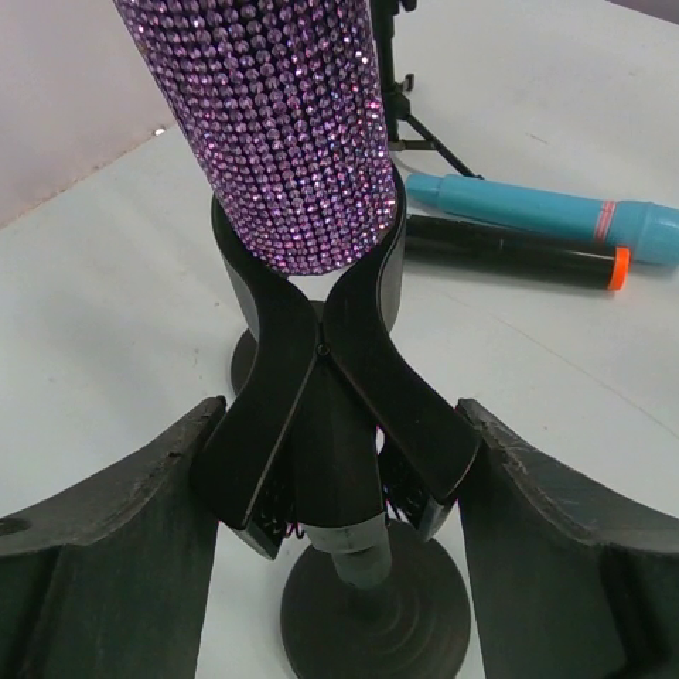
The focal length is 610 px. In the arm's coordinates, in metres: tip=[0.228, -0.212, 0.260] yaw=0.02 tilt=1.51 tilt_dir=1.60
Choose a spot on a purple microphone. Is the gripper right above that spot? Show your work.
Purple microphone: at (263, 70)
Where the gripper would land: (343, 418)
Offset right in the picture ≈ -0.001 m
Offset up in the picture ≈ 0.018 m
Picture right, in the arm's axes = (cos(yaw), sin(yaw)) = (cos(0.02), sin(0.02)) = (1.000, 0.020)
Picture up, in the arm's axes = (-sin(yaw), cos(yaw)) = (-0.020, 1.000)
Move = offset right * picture right + offset up * picture up = -0.001 * (1.000, 0.020) + 0.018 * (-0.020, 1.000) = (-0.001, 0.018) m
Target = tip + move = (0.228, -0.212) + (-0.001, 0.018) = (0.227, -0.194) m
Length of the move = sqrt((-0.001)^2 + 0.018^2) = 0.018 m
Lined up (within 0.02 m)? 0.018 < 0.02, so yes
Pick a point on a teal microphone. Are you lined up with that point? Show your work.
Teal microphone: at (655, 229)
Where the gripper would land: (343, 418)
Offset right in the picture ≈ 0.202 m
Offset up in the picture ≈ 0.259 m
Picture right, in the arm's axes = (cos(yaw), sin(yaw)) = (cos(0.02), sin(0.02)) = (1.000, 0.020)
Picture up, in the arm's axes = (-sin(yaw), cos(yaw)) = (-0.020, 1.000)
Move = offset right * picture right + offset up * picture up = 0.202 * (1.000, 0.020) + 0.259 * (-0.020, 1.000) = (0.197, 0.263) m
Target = tip + move = (0.228, -0.212) + (0.197, 0.263) = (0.425, 0.051) m
Length of the move = sqrt(0.197^2 + 0.263^2) = 0.329 m
Lined up (within 0.02 m)? 0.329 >= 0.02, so no
